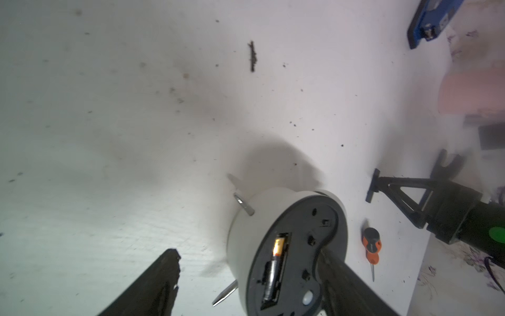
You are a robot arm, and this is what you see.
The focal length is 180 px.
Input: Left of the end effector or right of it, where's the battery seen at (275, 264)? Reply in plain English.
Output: To grasp the battery seen at (275, 264), the jaws have to slide right.
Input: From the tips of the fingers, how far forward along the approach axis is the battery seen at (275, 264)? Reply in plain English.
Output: In the gripper's forward direction, the gap from the tips to the battery seen at (275, 264) measures 24 millimetres.
